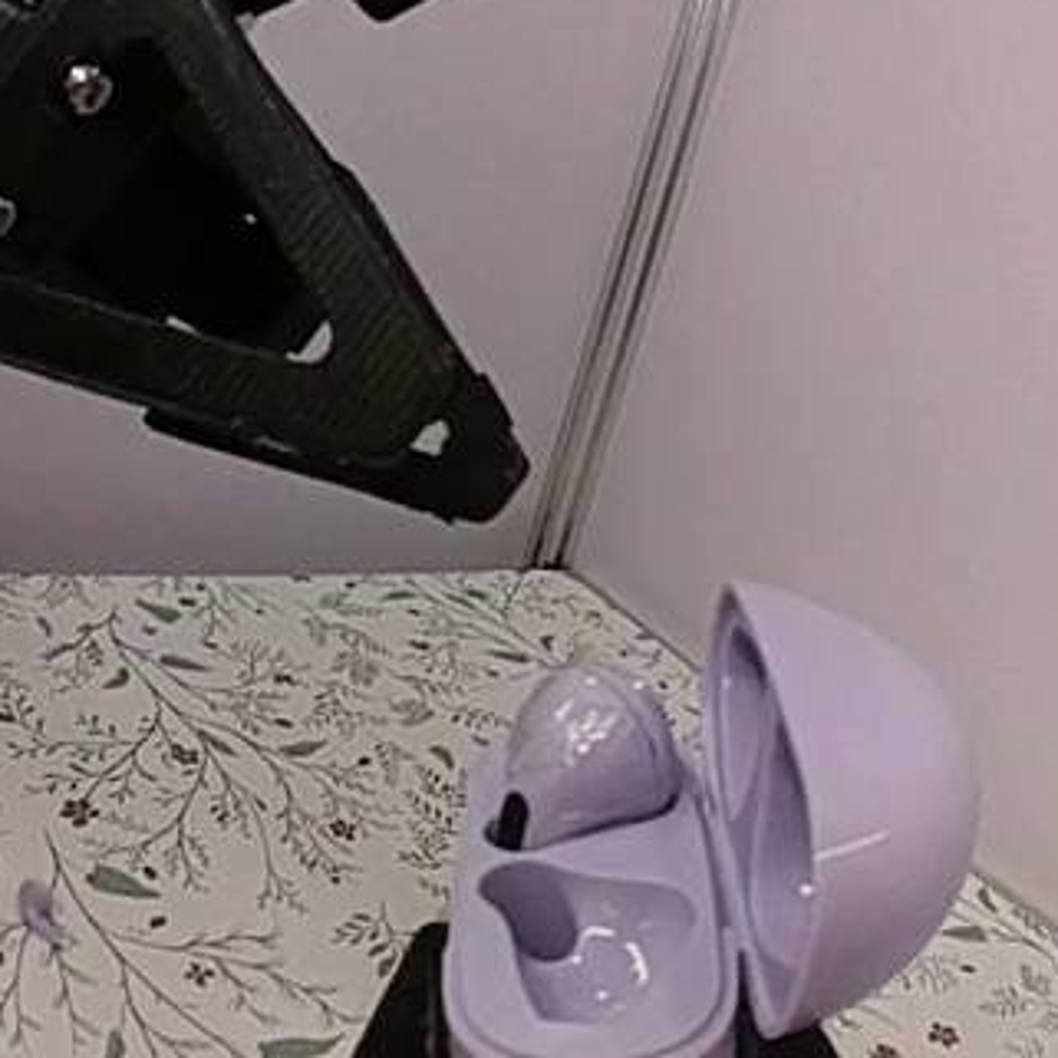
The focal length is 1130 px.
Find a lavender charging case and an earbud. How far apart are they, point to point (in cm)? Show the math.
Lavender charging case: pixel (805, 861), depth ≈ 6.7 cm
Earbud: pixel (591, 746), depth ≈ 8.3 cm
Offset in the image plane ≈ 1.4 cm
Depth offset = 8.3 − 6.7 = 1.6 cm
Distance = √(offset in the image plane² + depth offset²) = √(1.4² + 1.6²) = 2.1 cm
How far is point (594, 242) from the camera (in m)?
0.898
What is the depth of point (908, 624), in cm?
69.1
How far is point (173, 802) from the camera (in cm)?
48.1
